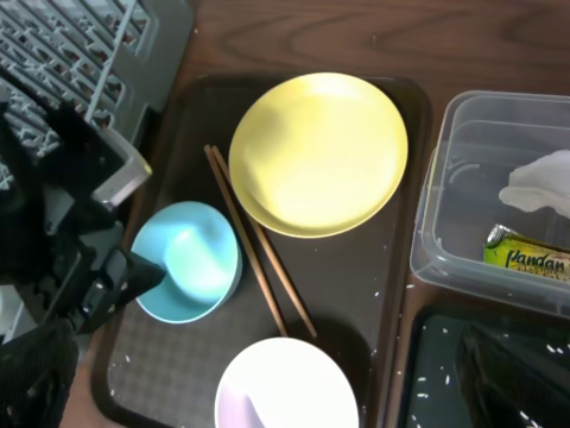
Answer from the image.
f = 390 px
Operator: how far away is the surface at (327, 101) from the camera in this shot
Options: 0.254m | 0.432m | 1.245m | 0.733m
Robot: 0.432m
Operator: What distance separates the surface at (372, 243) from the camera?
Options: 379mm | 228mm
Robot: 379mm
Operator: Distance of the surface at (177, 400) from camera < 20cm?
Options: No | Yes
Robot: No
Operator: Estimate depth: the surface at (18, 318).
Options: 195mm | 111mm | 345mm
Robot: 345mm
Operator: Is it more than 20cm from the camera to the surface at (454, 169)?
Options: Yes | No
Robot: Yes
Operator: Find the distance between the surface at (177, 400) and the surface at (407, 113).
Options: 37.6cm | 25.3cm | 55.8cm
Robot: 37.6cm
